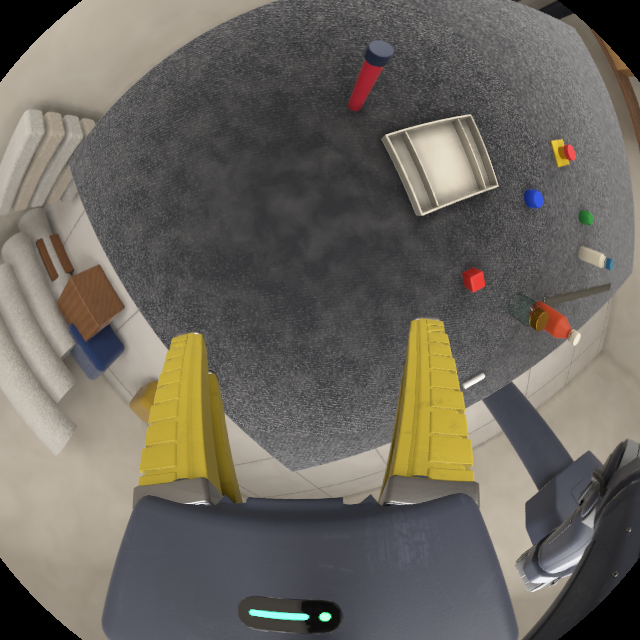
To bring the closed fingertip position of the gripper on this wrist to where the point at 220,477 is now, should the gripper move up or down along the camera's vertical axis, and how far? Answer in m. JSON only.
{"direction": "down", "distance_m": 0.044}

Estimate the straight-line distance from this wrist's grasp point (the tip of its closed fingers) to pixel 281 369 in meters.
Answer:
0.347

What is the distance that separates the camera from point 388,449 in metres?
1.857

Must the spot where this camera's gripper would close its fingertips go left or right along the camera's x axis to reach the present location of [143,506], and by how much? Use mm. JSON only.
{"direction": "left", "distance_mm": 37}

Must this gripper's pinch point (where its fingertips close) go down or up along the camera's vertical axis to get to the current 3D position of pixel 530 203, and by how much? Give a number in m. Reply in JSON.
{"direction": "up", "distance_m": 0.257}

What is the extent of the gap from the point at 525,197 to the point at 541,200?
0.038 metres

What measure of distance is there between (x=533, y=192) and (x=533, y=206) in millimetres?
30

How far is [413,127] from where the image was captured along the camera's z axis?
26.4 centimetres

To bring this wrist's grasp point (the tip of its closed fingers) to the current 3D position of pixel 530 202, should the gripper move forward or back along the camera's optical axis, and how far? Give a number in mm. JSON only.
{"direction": "forward", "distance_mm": 164}

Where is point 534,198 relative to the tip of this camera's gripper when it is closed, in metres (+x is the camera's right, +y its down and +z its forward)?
(0.433, -0.262, 0.151)

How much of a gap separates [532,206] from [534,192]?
31mm

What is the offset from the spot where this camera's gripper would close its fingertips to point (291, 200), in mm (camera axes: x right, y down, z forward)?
(-36, -206, 193)

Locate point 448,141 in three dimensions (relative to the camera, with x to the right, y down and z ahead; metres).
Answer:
(0.217, -0.301, 0.285)

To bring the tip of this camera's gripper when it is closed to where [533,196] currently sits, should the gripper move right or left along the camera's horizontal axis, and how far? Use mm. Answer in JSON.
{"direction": "right", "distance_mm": 431}

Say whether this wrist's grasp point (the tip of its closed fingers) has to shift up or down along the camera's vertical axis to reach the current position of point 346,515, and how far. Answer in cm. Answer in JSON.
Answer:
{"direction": "down", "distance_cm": 2.3}

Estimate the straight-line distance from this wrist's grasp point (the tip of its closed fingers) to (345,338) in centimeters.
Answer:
30.9

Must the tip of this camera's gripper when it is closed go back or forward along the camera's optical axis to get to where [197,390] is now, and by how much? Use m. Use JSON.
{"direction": "back", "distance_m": 0.059}

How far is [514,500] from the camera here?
127.5cm

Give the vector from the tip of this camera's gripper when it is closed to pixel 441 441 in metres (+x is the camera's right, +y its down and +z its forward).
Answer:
(0.044, 0.014, -0.087)

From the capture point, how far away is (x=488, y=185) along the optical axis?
315 millimetres
